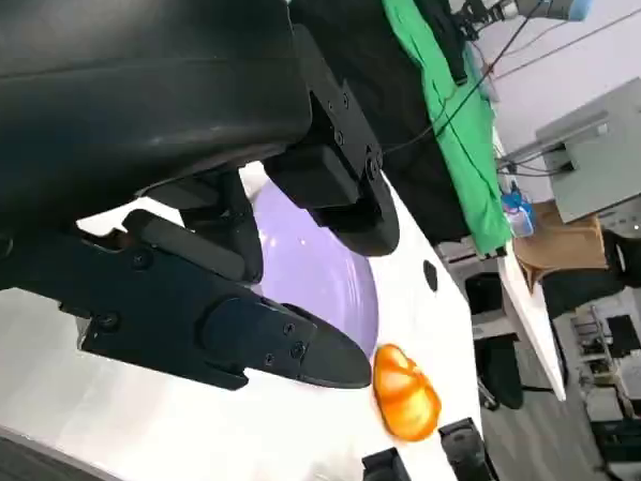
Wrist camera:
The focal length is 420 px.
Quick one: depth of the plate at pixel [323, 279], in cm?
~43.6 centimeters.
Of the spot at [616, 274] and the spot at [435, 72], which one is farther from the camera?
The spot at [616, 274].
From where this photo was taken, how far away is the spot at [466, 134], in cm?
~95.3 centimeters.
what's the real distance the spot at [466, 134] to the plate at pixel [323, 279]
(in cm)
~67.3 centimeters.
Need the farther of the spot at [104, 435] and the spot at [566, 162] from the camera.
The spot at [566, 162].
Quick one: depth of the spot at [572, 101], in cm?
~200.1 centimeters.
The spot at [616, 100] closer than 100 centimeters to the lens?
Nope.
